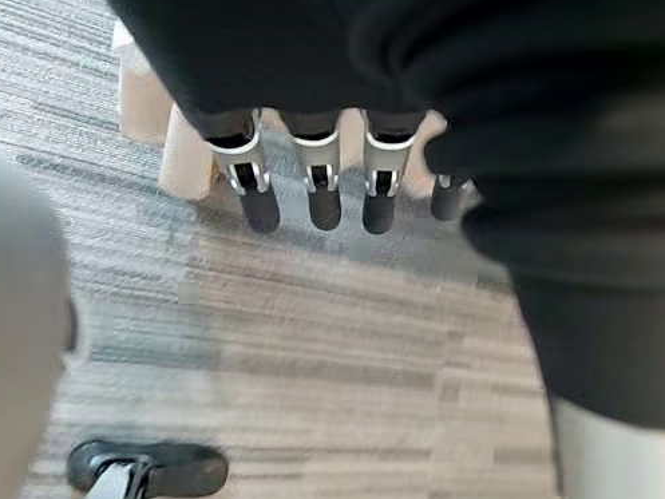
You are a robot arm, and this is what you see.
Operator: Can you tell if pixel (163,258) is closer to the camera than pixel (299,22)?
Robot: no
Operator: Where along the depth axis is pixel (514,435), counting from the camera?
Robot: 0.760 m
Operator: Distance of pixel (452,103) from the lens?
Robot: 0.063 m
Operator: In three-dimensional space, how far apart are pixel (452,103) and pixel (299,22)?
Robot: 0.029 m
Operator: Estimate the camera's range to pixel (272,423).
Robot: 0.581 m
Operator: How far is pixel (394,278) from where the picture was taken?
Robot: 0.661 m
